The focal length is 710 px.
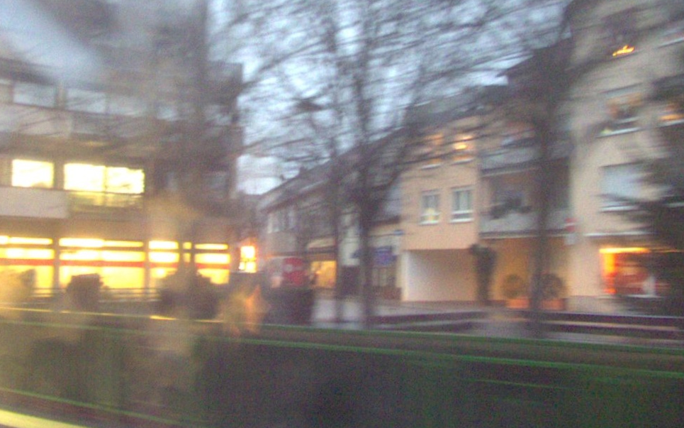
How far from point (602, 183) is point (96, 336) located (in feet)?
82.5

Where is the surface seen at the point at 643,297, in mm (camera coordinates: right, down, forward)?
(4867, 1357, 12727)

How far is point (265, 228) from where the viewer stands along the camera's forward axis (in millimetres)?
39065

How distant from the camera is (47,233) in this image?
2738cm

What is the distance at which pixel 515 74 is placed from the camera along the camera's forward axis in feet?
25.9

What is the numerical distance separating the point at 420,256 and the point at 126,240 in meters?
15.6

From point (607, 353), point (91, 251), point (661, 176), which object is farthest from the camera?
point (91, 251)

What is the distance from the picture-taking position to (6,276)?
2626 centimetres

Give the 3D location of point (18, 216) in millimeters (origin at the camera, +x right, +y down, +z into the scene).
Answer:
(-12083, 35, 24912)

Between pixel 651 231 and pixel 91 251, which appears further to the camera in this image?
pixel 91 251

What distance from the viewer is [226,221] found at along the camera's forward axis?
3138cm

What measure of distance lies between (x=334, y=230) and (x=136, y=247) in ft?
41.0

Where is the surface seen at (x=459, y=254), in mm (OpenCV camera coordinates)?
(5882, 2081, 38403)

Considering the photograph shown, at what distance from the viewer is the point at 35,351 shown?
6634 mm

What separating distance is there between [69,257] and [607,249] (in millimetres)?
19645

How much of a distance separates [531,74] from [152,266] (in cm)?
2403

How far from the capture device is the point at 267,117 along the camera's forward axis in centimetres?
1148

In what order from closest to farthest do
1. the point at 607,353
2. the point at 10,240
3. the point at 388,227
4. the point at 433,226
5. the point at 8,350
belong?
the point at 607,353 < the point at 8,350 < the point at 10,240 < the point at 433,226 < the point at 388,227

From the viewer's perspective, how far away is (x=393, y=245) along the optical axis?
129ft

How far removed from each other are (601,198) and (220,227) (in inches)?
575

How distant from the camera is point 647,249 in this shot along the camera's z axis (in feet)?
41.0

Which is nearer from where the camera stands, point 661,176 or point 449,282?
point 661,176

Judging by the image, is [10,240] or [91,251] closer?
[10,240]
